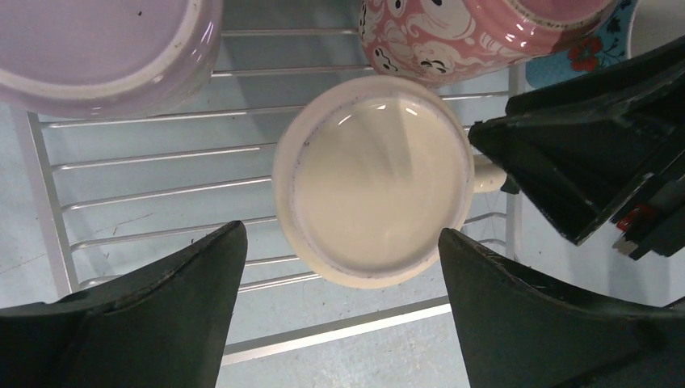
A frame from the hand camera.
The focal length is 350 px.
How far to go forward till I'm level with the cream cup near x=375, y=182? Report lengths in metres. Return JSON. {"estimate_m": 0.026}
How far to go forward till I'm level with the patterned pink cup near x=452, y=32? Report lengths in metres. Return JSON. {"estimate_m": 0.067}
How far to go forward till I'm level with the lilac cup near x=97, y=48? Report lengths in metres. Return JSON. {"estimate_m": 0.036}
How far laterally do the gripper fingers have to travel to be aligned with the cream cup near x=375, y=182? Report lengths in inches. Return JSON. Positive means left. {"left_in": -0.6}
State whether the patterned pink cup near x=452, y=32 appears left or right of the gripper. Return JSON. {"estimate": "right"}
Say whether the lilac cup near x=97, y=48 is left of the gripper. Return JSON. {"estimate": true}
